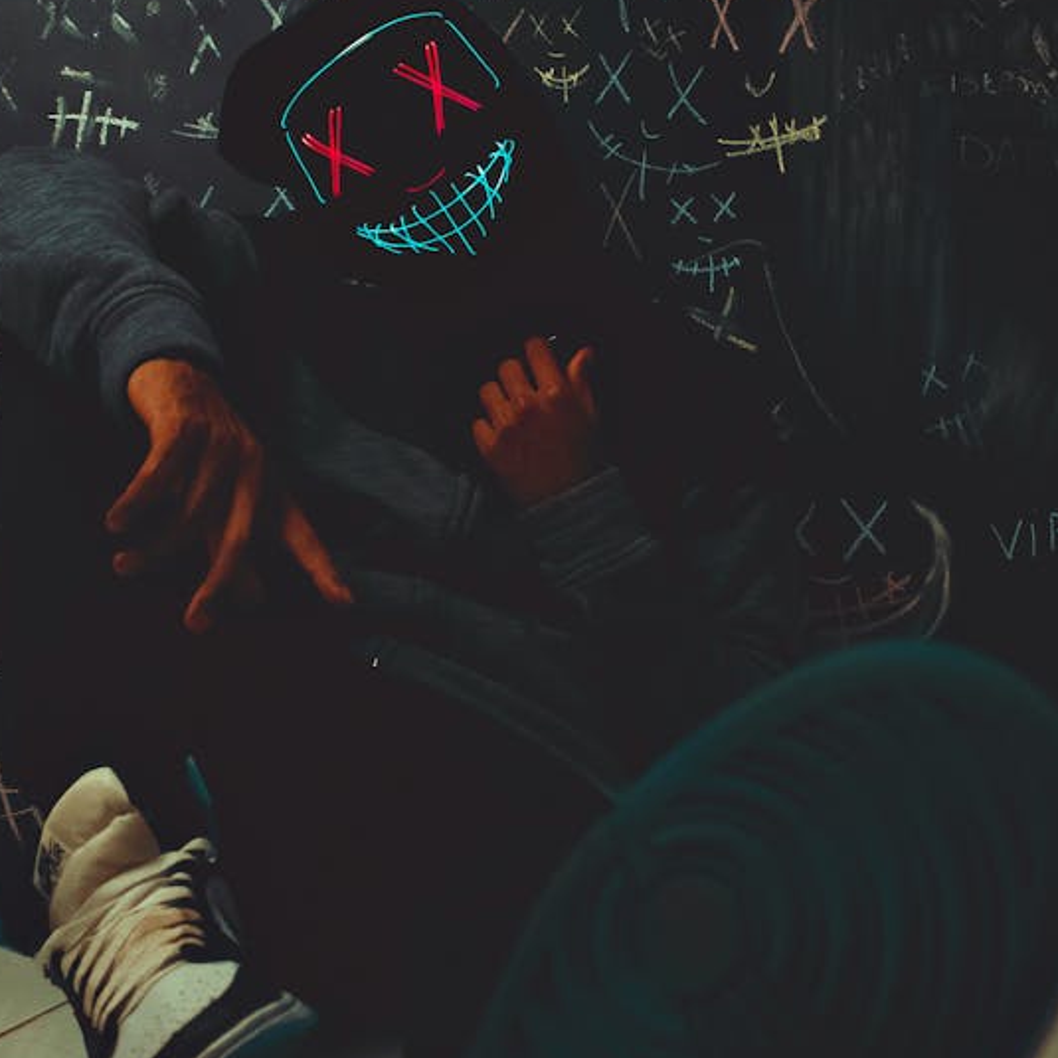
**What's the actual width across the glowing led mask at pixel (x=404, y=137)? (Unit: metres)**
0.16

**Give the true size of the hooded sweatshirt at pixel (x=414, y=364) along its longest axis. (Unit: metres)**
0.70

